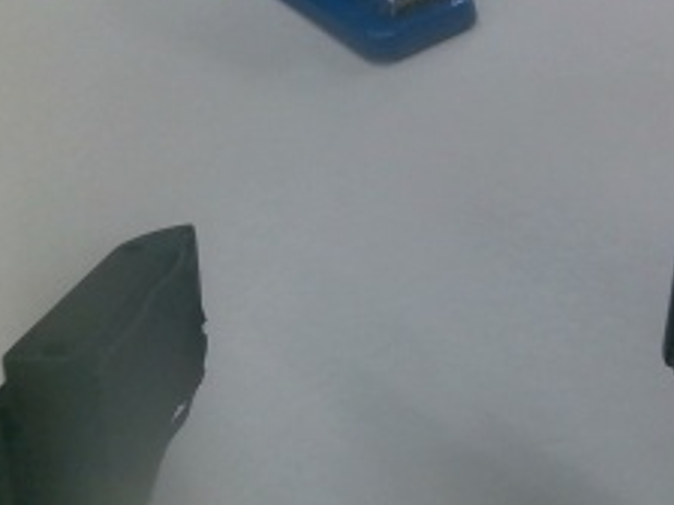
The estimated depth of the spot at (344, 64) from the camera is 23.5 cm.
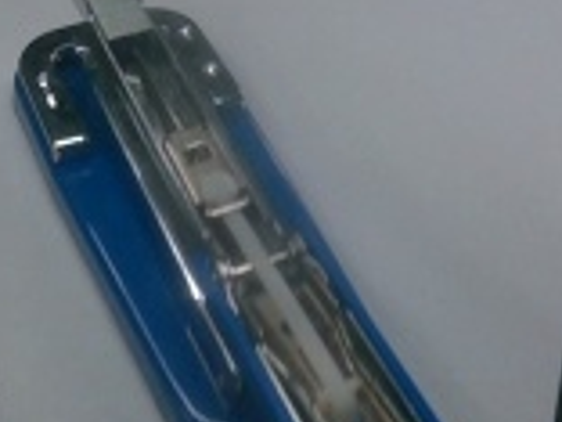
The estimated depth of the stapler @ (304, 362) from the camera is 14.0 cm.
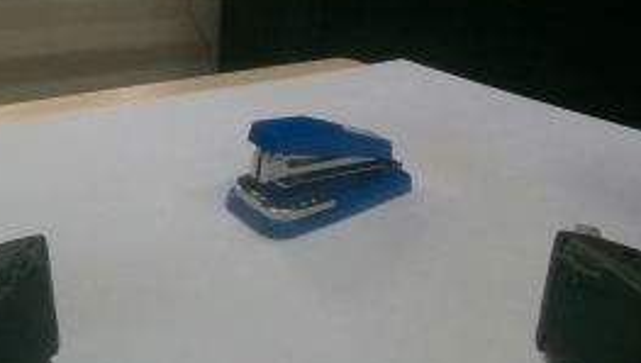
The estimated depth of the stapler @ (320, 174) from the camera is 33.9 cm.
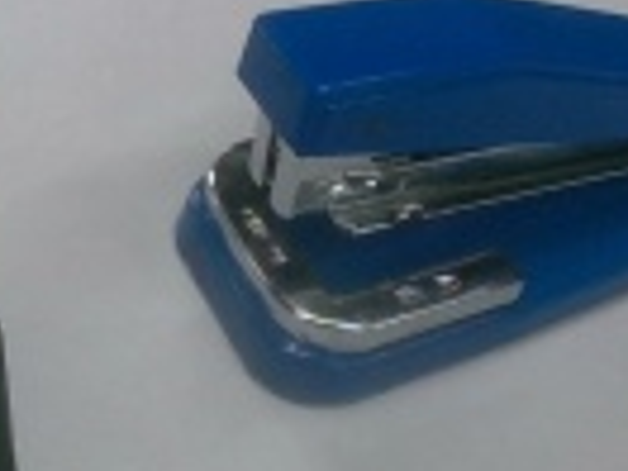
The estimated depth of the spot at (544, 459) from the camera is 18.4 cm.
